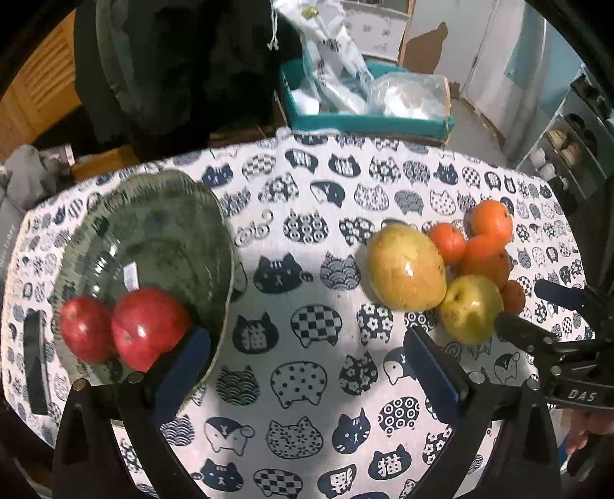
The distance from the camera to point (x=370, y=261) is 6.7 in.
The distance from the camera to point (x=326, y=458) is 5.1 in.
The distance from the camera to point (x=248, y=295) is 7.4 in.
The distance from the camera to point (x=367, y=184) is 10.0 in.
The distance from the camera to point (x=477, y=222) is 8.9 in.
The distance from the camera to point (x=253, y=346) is 6.8 in.
